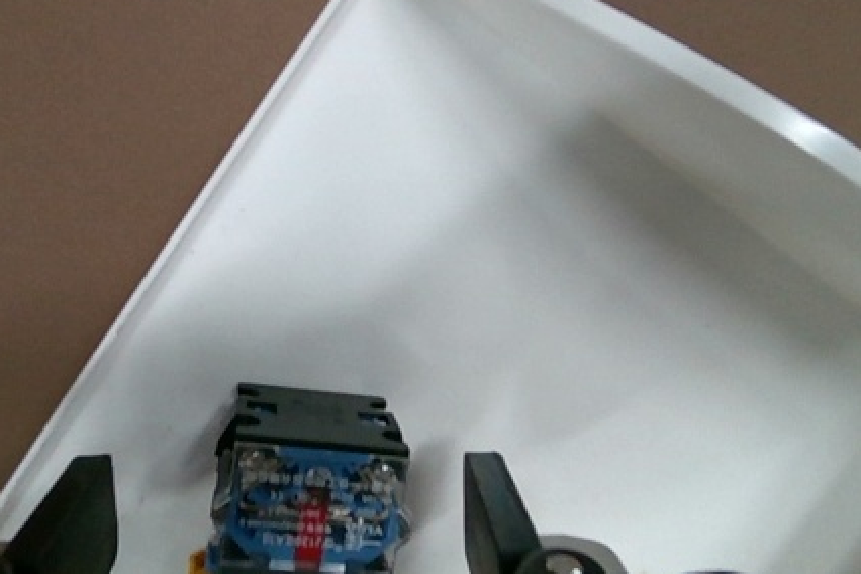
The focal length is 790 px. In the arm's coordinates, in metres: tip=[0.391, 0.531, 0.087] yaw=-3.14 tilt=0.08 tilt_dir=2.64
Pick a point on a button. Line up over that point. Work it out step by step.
Button: at (306, 504)
Spot straight below the gripper: (288, 483)
Error right in the image ≈ 0.003 m
Error up in the image ≈ 0.006 m, ignoring height (the point only appears below the landing spot because of the viewpoint)
Image right, in the arm's axes = (cos(yaw), sin(yaw)) = (cos(-3.14), sin(-3.14)) = (-1.000, -0.002)
Image up, in the arm's axes = (-sin(yaw), cos(yaw)) = (0.002, -1.000)
Move = error right * image right + error up * image up = 0.003 * (-1.000, -0.002) + 0.006 * (0.002, -1.000) = (-0.003, -0.006) m
Goal = tip + move = (0.391, 0.531) + (-0.003, -0.006) = (0.388, 0.525) m
Distance to move = sqrt((-0.003)^2 + (-0.006)^2) = 0.007 m
Lined up before the move (within 0.02 m)? 0.007 < 0.02, so yes
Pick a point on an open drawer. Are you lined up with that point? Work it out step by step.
Open drawer: at (538, 300)
Spot straight below the gripper: (288, 483)
Error right in the image ≈ 0.057 m
Error up in the image ≈ 0.034 m
Image right, in the arm's axes = (cos(yaw), sin(yaw)) = (cos(-3.14), sin(-3.14)) = (-1.000, -0.002)
Image up, in the arm's axes = (-sin(yaw), cos(yaw)) = (0.002, -1.000)
Move = error right * image right + error up * image up = 0.057 * (-1.000, -0.002) + 0.034 * (0.002, -1.000) = (-0.057, -0.034) m
Goal = tip + move = (0.391, 0.531) + (-0.057, -0.034) = (0.334, 0.497) m
Distance to move = sqrt((-0.057)^2 + (-0.034)^2) = 0.066 m
Lined up (within 0.02 m)? 0.066 >= 0.02, so no
